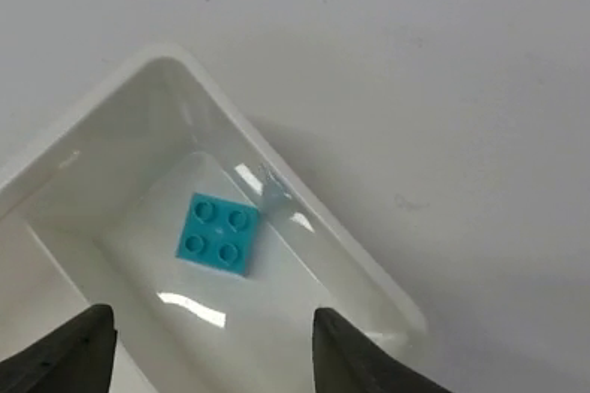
For the fingertips to be even with the cyan brick, the arm must advance 94 mm.
The gripper's remaining advance to be level with the tray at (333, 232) is 44 mm.
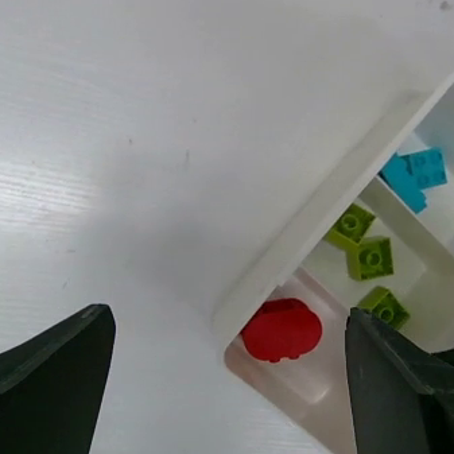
For the fingertips to be even with the cyan lego at (418, 173), the arm must advance 254 mm.
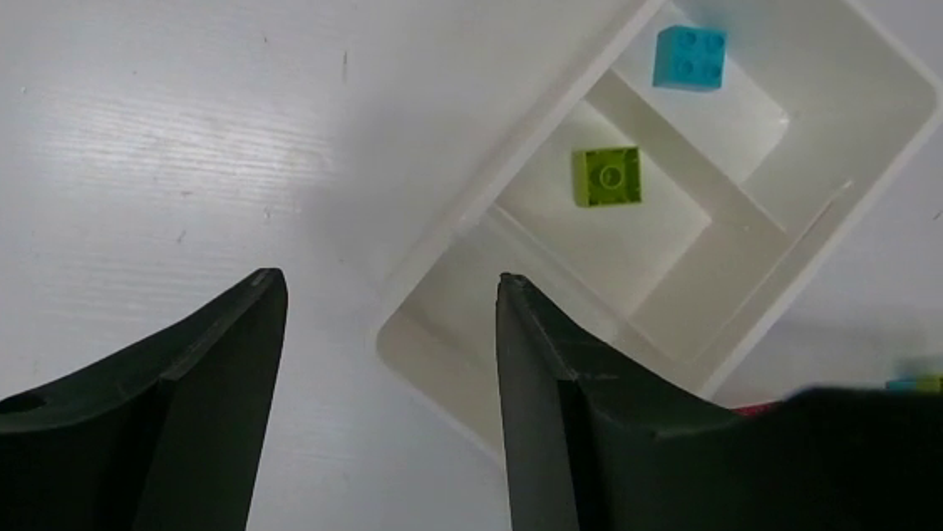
For the fingertips to be even with the tray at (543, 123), the arm must advance 131 mm.
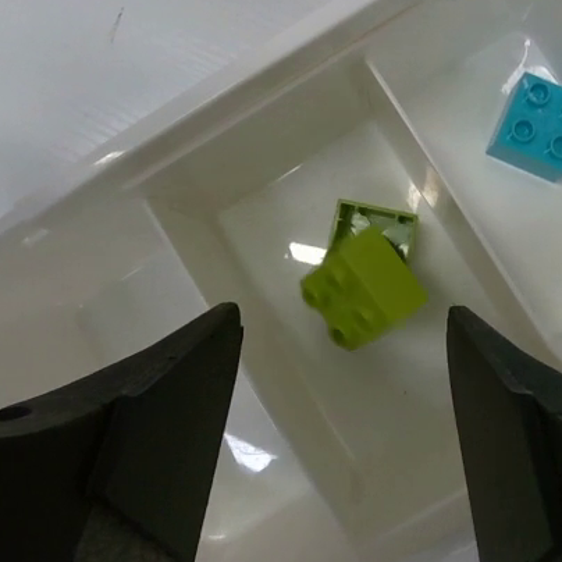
For the fingertips to be even with the cyan brick, the arm must advance 93 mm.
